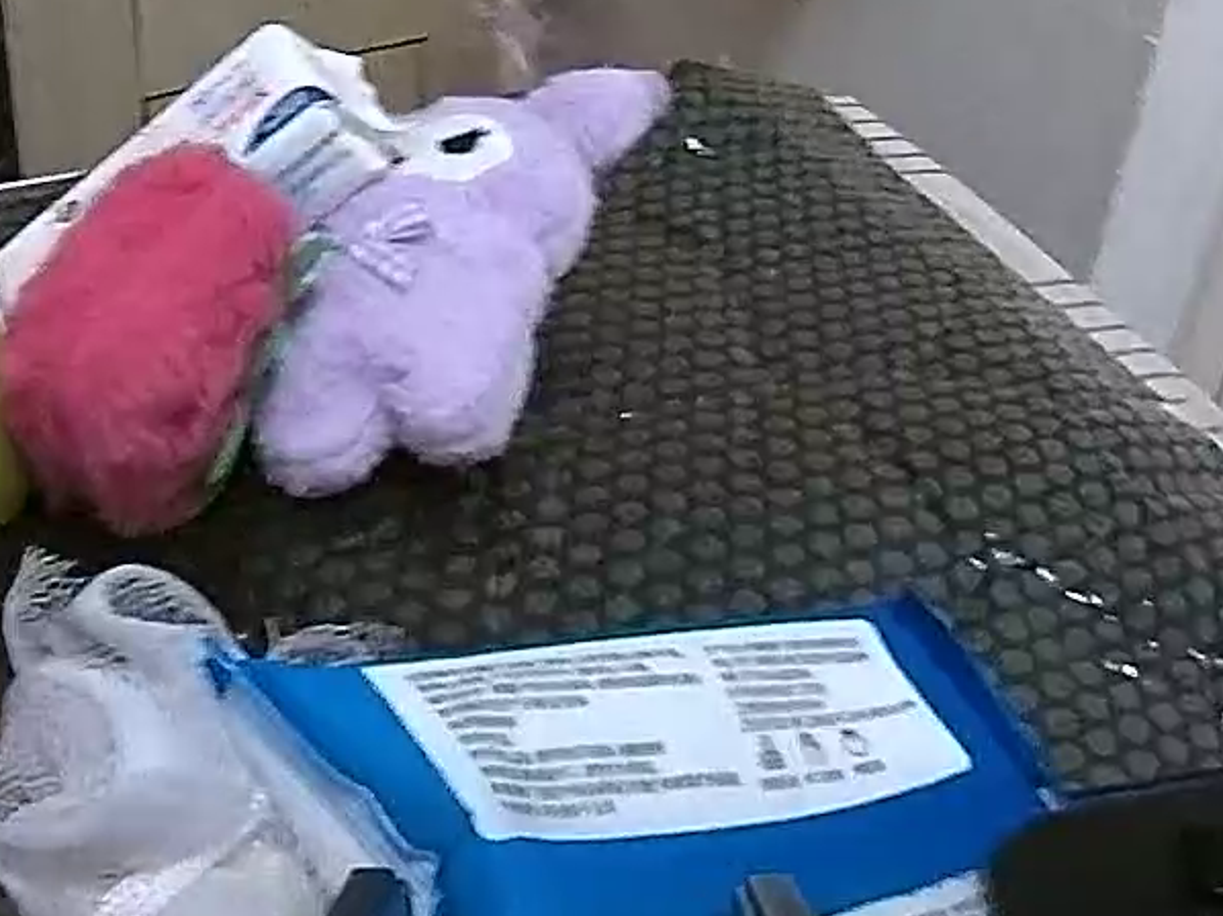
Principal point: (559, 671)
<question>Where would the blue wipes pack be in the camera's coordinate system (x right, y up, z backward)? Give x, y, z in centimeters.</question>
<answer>[1.5, -3.1, -18.2]</answer>
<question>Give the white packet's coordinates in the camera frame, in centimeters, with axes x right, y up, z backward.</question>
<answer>[-5.2, 8.1, -27.1]</answer>
